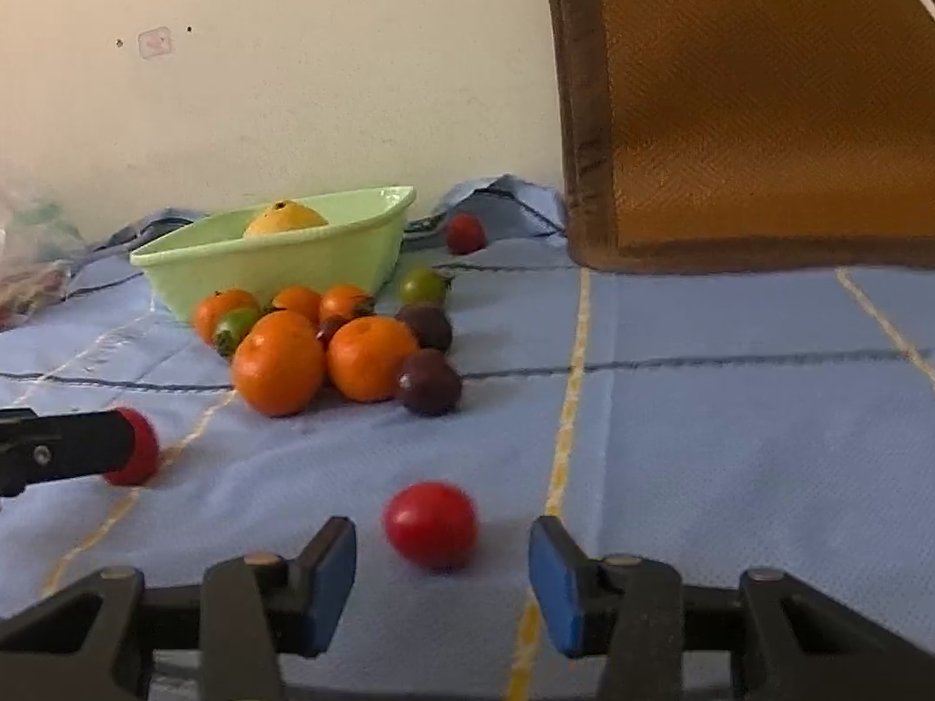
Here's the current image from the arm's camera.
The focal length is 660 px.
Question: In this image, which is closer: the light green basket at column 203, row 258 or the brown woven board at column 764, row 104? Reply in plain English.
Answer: It looks like the light green basket is nearer.

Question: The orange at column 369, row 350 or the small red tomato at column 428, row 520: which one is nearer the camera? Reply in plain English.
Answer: The nearer one is the small red tomato.

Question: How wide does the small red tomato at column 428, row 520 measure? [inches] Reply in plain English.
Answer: 1.0 inches

